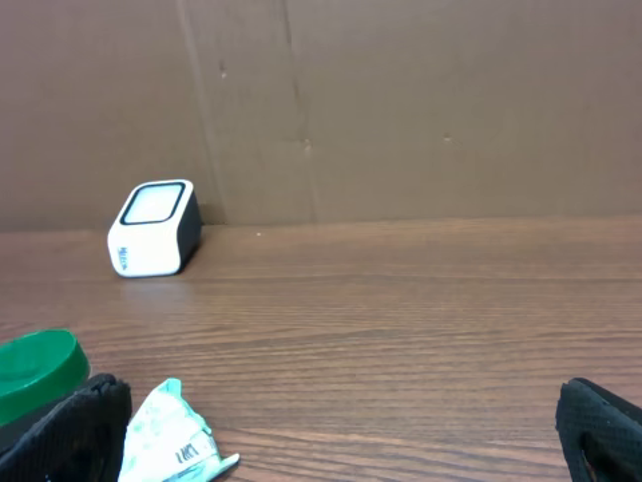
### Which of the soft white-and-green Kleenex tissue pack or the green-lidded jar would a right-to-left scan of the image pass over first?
the soft white-and-green Kleenex tissue pack

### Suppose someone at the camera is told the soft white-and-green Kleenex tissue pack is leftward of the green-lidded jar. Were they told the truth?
no

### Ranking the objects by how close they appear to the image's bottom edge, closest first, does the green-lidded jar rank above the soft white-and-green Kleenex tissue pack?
no

